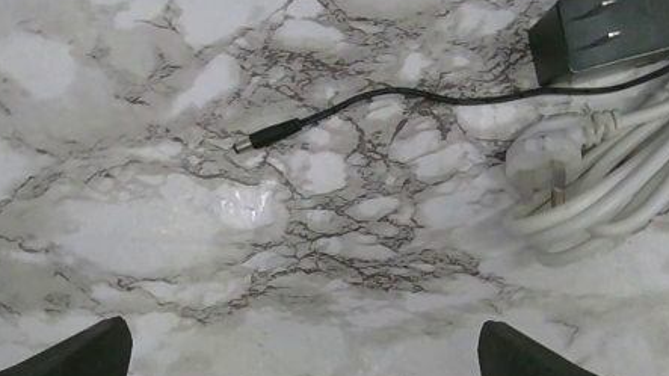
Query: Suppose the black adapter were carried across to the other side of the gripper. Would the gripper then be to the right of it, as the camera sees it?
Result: yes
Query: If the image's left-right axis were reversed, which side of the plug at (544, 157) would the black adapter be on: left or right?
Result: left
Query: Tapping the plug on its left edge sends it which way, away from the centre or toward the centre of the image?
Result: away from the centre
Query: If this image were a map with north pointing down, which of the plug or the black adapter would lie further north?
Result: the plug
